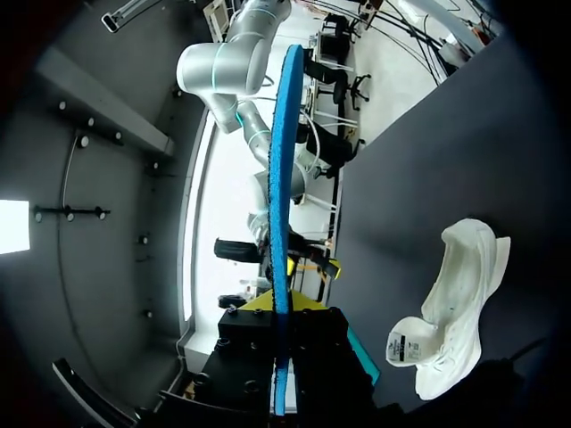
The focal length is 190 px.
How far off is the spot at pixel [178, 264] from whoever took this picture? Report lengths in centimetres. approximately 274.8 centimetres
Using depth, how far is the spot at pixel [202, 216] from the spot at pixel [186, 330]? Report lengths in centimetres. approximately 235.0 centimetres
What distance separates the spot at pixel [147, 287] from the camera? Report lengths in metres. approximately 2.680 metres
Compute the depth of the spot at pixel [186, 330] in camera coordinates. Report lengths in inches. approximately 115.0 inches
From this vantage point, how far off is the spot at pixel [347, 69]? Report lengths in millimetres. approximately 2685 millimetres
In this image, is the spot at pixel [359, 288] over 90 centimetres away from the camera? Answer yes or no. no
